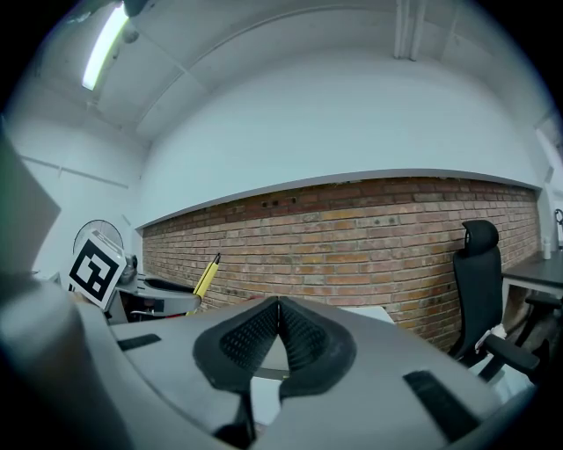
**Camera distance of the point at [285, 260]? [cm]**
Approximately 73.0 centimeters.

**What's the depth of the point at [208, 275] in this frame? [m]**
I'd say 0.207 meters.

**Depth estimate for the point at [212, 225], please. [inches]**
It's 37.6 inches away.

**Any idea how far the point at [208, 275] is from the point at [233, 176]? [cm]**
About 69.0 centimeters apart.

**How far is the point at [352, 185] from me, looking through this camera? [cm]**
About 64.7 centimeters from the camera.

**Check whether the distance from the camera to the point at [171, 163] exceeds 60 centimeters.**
yep

